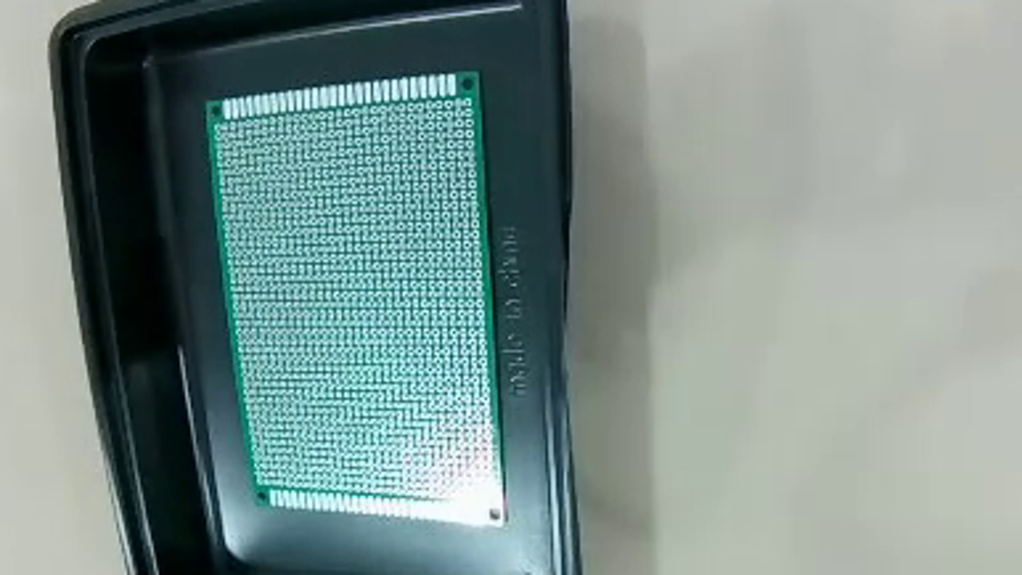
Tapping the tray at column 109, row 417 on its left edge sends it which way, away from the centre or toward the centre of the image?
toward the centre

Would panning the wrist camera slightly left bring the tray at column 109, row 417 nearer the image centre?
yes

